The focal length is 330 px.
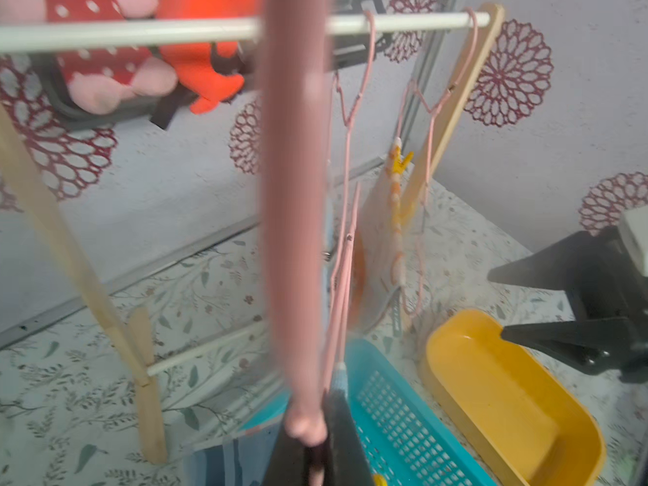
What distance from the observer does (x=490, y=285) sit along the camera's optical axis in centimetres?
67.6

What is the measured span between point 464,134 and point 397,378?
26.10 inches

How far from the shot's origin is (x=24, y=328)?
528mm

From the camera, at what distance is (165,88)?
0.32 meters

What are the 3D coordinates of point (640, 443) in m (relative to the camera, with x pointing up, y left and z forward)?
(-0.298, -0.506, 0.541)

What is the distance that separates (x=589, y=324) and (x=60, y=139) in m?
0.58

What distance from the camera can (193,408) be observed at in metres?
0.48

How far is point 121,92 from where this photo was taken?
0.968 feet

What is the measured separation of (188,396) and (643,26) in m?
0.91

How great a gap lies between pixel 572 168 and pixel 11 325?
3.530ft

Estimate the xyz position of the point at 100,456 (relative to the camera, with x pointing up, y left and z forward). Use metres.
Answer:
(-0.256, 0.286, 0.437)

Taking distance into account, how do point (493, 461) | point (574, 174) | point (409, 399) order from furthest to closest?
point (574, 174)
point (493, 461)
point (409, 399)

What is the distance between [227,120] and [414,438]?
529 mm

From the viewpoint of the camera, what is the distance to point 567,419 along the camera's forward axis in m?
0.51

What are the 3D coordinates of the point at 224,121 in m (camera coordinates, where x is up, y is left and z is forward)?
(0.195, 0.169, 0.546)

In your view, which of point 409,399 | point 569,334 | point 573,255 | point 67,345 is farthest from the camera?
point 67,345

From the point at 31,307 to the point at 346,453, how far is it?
65.7 cm

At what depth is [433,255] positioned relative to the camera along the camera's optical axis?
709 millimetres

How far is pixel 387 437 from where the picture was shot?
1.587 feet

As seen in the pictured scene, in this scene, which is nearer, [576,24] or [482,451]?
[482,451]

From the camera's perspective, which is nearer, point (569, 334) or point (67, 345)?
point (569, 334)

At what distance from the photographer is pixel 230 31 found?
218mm

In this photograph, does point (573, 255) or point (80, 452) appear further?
point (80, 452)
